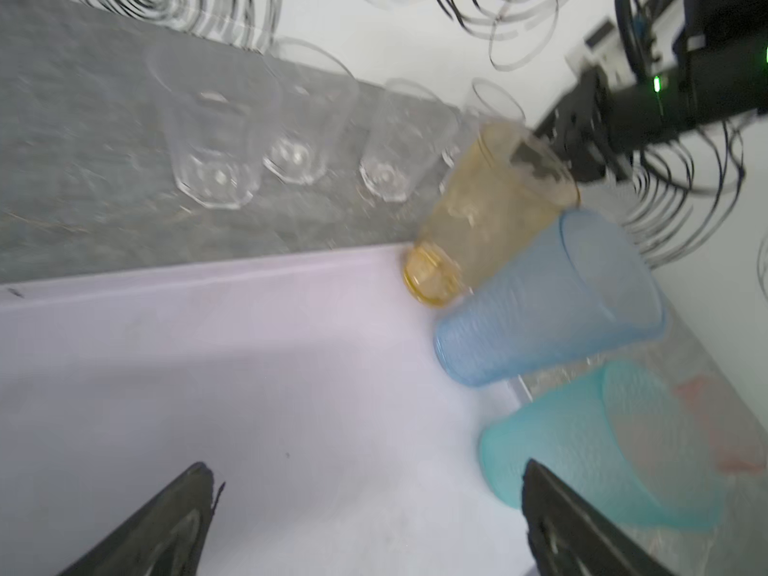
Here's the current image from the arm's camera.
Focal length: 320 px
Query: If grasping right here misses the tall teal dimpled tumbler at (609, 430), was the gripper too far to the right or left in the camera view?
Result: left
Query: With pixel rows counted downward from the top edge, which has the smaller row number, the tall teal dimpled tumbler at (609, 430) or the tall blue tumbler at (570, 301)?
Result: the tall blue tumbler
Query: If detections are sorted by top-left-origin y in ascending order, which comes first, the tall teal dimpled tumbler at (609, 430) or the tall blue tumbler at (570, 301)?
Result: the tall blue tumbler
